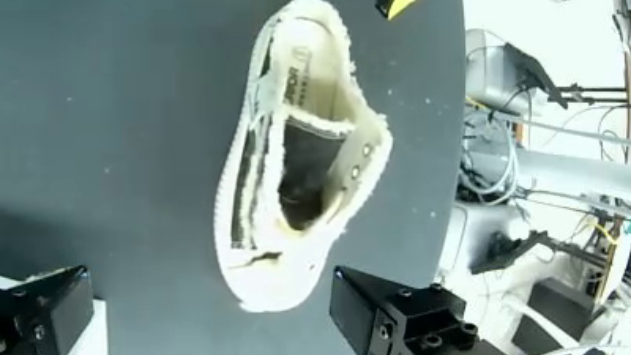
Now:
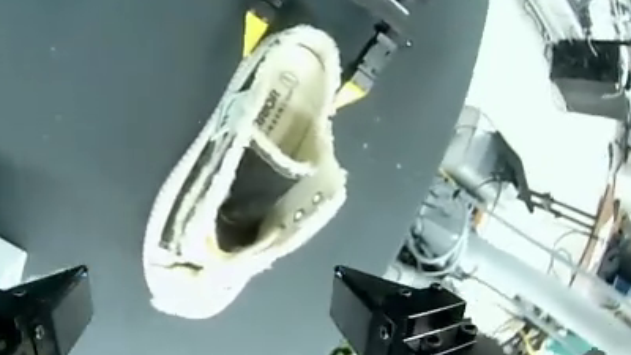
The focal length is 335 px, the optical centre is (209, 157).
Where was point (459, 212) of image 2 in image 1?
[500, 133]
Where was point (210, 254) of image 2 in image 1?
[285, 237]
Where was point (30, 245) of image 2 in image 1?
[106, 293]
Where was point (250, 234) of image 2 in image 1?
[315, 206]
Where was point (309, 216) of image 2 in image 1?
[366, 169]
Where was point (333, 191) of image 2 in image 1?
[379, 137]
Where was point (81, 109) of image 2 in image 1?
[115, 147]
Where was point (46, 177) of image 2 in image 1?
[101, 223]
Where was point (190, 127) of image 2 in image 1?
[223, 130]
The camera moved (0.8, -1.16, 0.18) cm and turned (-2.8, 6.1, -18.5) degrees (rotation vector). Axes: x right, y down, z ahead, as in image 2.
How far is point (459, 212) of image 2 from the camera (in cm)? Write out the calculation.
Match in image 1: (500, 133)
Lens distortion: too large to triangulate
Depth by eye ≈ 86.9 cm
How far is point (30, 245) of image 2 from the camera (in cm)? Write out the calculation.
Match in image 1: (106, 293)
Lens distortion: too large to triangulate
Depth by eye ≈ 29.1 cm
